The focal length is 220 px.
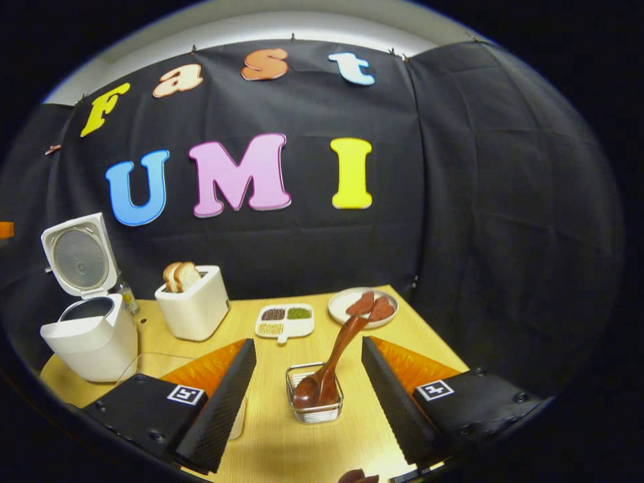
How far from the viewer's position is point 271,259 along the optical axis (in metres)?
0.782

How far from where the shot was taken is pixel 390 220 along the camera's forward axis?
2.732 feet

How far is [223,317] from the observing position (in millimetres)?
560

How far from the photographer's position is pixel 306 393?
0.232 meters

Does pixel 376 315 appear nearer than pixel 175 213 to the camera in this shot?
Yes

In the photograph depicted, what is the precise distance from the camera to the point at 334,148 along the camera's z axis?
73.2cm

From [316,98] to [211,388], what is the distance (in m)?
0.941

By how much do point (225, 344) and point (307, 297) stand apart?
0.320 m

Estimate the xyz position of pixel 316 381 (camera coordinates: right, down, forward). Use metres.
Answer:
(-0.004, 0.225, 0.245)

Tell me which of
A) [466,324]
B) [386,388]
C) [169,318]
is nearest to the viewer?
[386,388]

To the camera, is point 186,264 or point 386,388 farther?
point 186,264

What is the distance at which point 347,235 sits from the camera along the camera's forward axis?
81.3cm

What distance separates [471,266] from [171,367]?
39.10 inches

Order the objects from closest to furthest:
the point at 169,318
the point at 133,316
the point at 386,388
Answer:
the point at 386,388, the point at 169,318, the point at 133,316

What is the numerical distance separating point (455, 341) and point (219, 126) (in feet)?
4.395

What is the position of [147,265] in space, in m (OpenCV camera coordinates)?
(-0.735, 0.115, 0.682)

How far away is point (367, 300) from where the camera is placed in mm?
598

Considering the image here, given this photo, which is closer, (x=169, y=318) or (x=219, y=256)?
(x=169, y=318)

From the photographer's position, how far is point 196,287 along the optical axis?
460 millimetres

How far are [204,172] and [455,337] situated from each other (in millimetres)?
1224

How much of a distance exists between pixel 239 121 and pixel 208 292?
68.5 centimetres

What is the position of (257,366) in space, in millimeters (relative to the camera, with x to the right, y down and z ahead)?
(-136, 310, 380)

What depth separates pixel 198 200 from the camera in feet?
2.246
